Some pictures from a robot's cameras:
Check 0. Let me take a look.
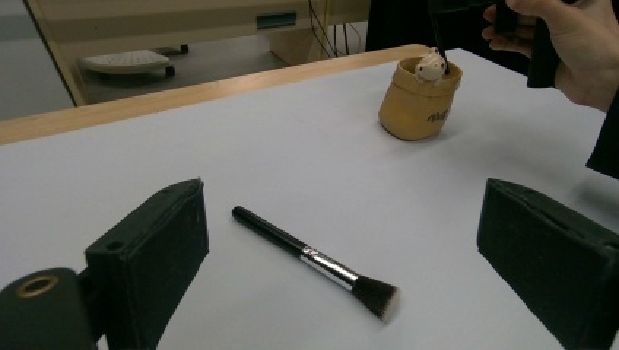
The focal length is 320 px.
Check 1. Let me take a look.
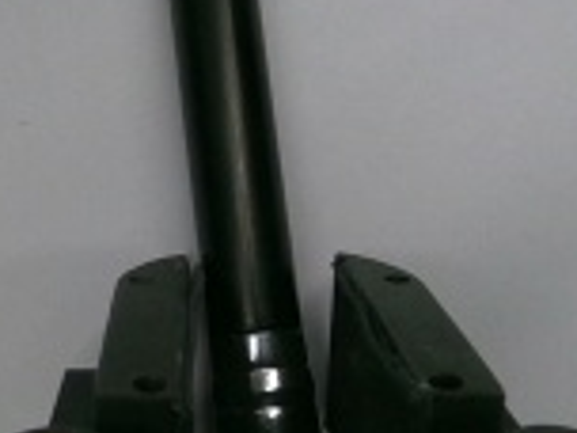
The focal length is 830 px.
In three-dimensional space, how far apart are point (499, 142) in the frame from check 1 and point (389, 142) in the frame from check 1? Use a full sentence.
The distance of point (499, 142) in the frame from check 1 from point (389, 142) in the frame from check 1 is about 1.5 centimeters.
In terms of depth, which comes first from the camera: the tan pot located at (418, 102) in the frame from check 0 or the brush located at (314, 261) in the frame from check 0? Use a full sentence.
Between the tan pot located at (418, 102) in the frame from check 0 and the brush located at (314, 261) in the frame from check 0, the one that comes first in depth is the brush.
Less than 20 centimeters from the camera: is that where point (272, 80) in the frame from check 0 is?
No.
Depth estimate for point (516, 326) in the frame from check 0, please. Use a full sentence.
The distance from the camera to point (516, 326) in the frame from check 0 is 21.8 centimeters.
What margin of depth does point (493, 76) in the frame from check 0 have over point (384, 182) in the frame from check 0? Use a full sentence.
Taking point (384, 182) in the frame from check 0 as the reference, point (493, 76) in the frame from check 0 is farther away by 23.1 centimeters.
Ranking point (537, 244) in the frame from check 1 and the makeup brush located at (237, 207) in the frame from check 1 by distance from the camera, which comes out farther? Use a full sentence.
Measured from the camera, the farther of point (537, 244) in the frame from check 1 and the makeup brush located at (237, 207) in the frame from check 1 is point (537, 244) in the frame from check 1.
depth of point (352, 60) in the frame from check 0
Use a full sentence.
The distance between the camera and point (352, 60) in the frame from check 0 comes out to 61.6 centimeters.
